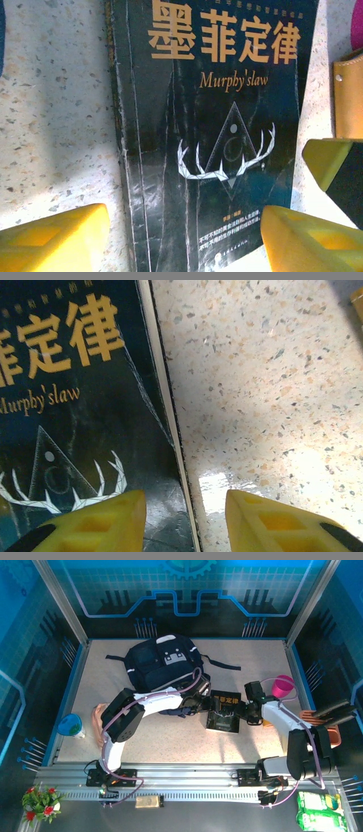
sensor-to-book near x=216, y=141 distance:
13.9 cm
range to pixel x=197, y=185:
13.7 cm
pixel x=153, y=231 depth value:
12.5 cm
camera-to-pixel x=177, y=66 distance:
11.5 cm
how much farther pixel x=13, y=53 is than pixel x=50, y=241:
2.5 cm
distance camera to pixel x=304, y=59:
16.9 cm
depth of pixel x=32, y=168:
10.1 cm
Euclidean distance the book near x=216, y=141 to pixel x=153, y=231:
6.5 cm
